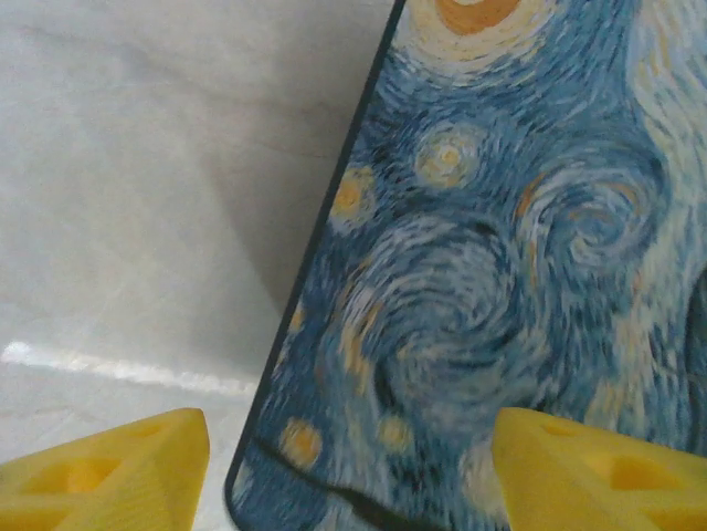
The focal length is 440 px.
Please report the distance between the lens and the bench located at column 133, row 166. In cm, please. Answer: about 13.3 cm
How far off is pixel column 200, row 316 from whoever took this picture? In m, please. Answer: about 0.159 m
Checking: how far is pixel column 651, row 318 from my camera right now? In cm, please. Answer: about 8.8 cm
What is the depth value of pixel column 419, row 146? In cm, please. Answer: about 10.6 cm
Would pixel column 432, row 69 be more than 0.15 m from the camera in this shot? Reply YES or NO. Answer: NO
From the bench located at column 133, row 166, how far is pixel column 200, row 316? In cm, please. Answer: about 5.7 cm
